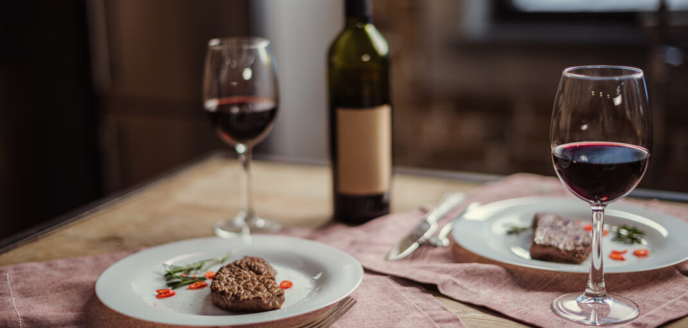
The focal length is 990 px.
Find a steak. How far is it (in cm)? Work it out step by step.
Position in the image: (246, 286)
Edge pixels: (210, 285), (283, 290)
Span in the image = √((283 - 210)² + (290 - 285)²) = 73 px
True span ≈ 6.5 cm
Depth = focal length · true span / span in the image = 990 · 6.5 / 73 = 88.2 cm
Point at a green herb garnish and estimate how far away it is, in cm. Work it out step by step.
Position in the image: (190, 271)
Edge pixels: (165, 280), (233, 253)
Span in the image = √((233 - 165)² + (280 - 253)²) = 73 px
True span ≈ 7.2 cm
Depth = focal length · true span / span in the image = 990 · 7.2 / 73 = 97.6 cm
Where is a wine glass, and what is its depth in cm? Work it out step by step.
Position in the image: (599, 165)
Edge pixels: (595, 324), (603, 66)
Span in the image = √((603 - 595)² + (324 - 66)²) = 258 px
True span ≈ 22.5 cm
Depth = focal length · true span / span in the image = 990 · 22.5 / 258 = 86.3 cm
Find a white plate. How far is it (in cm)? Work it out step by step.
Position in the image: (197, 307)
Edge pixels: (96, 289), (362, 270)
Span in the image = √((362 - 96)² + (289 - 270)²) = 267 px
True span ≈ 25.4 cm
Depth = focal length · true span / span in the image = 990 · 25.4 / 267 = 94.2 cm
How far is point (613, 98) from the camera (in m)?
0.849
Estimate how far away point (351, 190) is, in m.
1.141
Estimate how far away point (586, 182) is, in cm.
87.1
